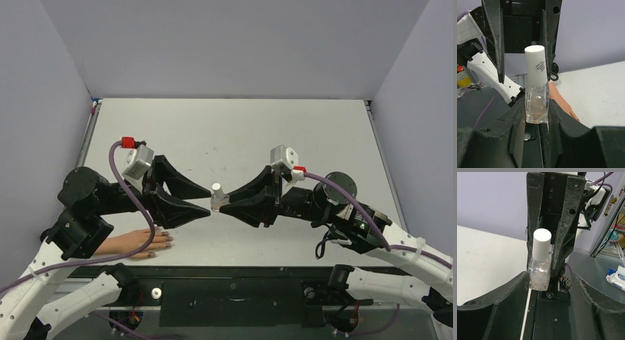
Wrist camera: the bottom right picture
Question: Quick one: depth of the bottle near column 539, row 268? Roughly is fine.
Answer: 15 cm

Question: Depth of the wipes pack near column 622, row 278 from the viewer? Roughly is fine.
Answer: 78 cm

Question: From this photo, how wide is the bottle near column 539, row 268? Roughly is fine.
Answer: 2 cm

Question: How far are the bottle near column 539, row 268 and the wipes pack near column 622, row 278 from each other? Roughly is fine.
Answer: 73 cm

